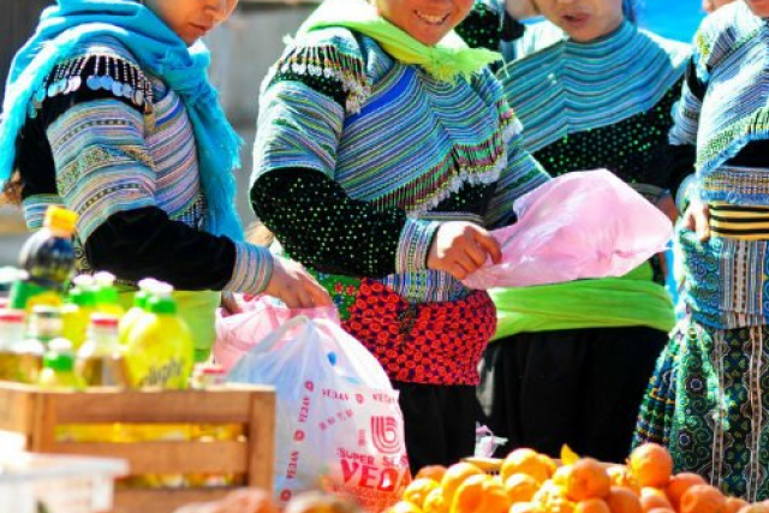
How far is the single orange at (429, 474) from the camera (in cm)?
530.9
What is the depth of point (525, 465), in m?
5.266
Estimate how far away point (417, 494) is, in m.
5.146
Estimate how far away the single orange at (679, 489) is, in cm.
519.1
